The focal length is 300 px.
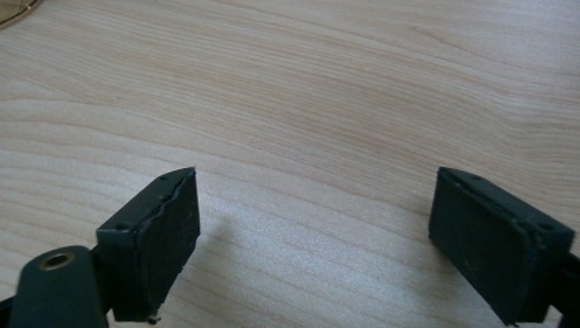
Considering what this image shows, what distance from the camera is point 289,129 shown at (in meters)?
0.127

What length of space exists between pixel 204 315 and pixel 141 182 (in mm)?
58

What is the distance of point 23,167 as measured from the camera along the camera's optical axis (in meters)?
0.128

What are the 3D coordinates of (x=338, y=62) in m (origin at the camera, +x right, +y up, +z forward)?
(0.024, 0.049, 0.144)

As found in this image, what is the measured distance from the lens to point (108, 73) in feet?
0.503

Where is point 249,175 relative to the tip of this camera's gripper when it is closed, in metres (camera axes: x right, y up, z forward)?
(-0.025, 0.002, 0.005)

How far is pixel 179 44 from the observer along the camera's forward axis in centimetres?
16.0

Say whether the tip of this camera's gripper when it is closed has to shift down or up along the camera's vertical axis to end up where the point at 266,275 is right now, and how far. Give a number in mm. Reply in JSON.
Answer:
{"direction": "down", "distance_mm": 31}

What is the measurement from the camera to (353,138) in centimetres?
12.2

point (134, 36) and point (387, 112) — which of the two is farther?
point (134, 36)

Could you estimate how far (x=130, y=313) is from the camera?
0.064 metres

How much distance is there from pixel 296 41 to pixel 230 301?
0.124 m

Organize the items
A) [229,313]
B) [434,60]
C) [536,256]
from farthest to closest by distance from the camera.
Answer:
[434,60], [229,313], [536,256]

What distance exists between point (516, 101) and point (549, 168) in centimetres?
3.2

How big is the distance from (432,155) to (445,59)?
55 mm

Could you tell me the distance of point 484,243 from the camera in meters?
0.068

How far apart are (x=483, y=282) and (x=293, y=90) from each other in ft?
0.334

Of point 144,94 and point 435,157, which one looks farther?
point 144,94

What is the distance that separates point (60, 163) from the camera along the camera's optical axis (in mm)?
127

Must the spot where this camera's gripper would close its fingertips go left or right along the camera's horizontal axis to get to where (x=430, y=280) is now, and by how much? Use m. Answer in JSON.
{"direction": "right", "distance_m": 0.036}

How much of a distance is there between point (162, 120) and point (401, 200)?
0.107 metres

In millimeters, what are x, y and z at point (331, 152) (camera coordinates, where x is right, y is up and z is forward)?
(17, 5, 120)

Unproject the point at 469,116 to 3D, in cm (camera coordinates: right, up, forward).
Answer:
(7.5, 2.0, 12.3)

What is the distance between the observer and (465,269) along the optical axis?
2.93 inches

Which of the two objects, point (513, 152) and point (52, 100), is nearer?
point (513, 152)

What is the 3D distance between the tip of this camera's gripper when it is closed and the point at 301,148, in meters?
0.016

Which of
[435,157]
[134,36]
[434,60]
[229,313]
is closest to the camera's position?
[229,313]
